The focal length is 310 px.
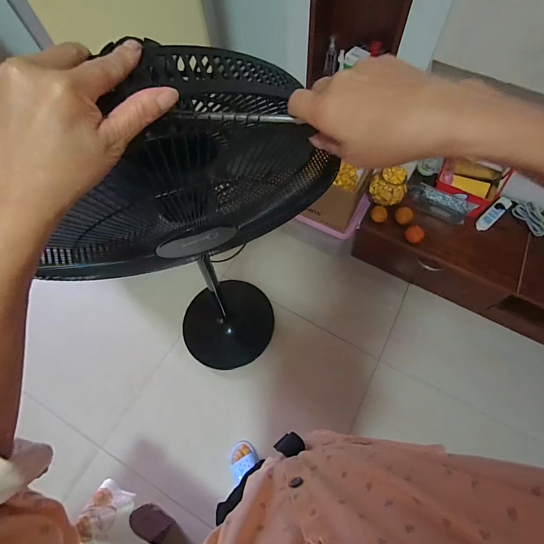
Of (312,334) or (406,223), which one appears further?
(312,334)

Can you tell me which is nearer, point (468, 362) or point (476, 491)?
point (476, 491)

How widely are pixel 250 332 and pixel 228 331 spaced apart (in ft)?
0.321

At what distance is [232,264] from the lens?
1.490m

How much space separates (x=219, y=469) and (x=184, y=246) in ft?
3.690

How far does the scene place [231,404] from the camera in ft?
4.337

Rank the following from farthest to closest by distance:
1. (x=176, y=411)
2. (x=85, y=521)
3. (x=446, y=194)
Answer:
(x=176, y=411), (x=446, y=194), (x=85, y=521)

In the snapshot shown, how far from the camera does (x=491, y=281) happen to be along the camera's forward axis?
118.6 centimetres

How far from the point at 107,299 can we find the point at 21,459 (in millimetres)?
1180

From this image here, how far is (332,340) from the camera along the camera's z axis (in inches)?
53.08

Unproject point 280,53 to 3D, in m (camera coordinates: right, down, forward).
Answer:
(0.036, -0.759, 1.055)

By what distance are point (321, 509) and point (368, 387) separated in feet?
3.747

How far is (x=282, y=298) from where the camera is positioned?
1.508 meters

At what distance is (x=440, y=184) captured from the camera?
1.179 m

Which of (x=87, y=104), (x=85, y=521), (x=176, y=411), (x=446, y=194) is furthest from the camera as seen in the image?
(x=176, y=411)

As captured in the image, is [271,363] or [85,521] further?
[271,363]

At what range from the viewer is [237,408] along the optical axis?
1.318m

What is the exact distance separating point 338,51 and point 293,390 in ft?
4.409

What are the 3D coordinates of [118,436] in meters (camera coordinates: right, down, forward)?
(-0.563, 0.608, 1.239)

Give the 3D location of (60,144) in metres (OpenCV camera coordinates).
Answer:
(-0.122, -0.075, 0.190)

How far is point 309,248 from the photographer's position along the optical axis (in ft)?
4.973

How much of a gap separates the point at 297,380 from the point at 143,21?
1.311 metres

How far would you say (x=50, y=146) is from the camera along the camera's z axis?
0.621 ft
